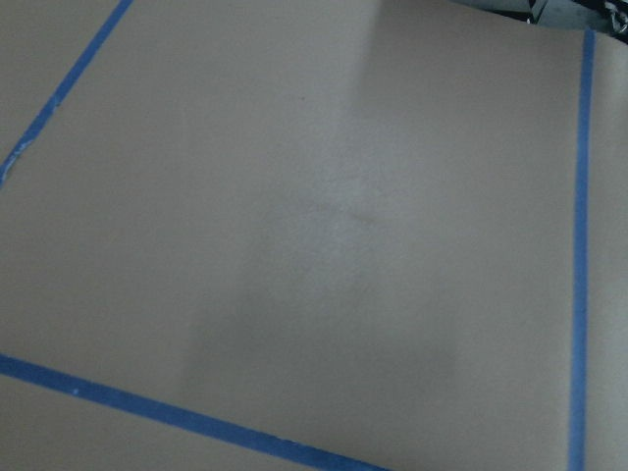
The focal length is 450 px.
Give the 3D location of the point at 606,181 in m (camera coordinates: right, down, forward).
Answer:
(0.228, -0.041, 0.354)

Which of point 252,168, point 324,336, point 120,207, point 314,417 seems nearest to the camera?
point 314,417

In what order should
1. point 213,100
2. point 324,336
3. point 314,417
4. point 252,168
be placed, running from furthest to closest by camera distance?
1. point 213,100
2. point 252,168
3. point 324,336
4. point 314,417

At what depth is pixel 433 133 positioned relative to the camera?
35.7 cm

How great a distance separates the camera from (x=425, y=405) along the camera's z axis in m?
0.270

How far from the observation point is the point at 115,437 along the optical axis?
0.248 metres

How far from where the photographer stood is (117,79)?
35.1 cm

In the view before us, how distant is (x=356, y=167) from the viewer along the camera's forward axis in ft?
1.107

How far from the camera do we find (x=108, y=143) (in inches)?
12.83

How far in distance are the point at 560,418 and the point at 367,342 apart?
0.125 metres

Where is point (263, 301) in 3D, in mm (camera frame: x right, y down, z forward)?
(-33, 43, 287)

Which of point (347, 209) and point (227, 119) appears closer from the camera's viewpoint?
point (347, 209)

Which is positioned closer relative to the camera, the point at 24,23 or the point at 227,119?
the point at 227,119

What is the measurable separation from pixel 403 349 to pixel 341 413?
55mm

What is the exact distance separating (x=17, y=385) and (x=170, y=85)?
9.07 inches

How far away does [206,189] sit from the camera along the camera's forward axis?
0.318 metres

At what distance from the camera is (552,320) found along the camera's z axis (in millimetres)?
301

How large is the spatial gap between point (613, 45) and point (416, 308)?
0.334 m

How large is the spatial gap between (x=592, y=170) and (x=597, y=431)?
0.195m

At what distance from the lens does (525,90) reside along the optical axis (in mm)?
386

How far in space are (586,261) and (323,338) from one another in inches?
7.76

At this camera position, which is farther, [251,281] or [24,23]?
[24,23]

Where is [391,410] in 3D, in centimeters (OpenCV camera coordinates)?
(4.5, 10.4, 26.7)
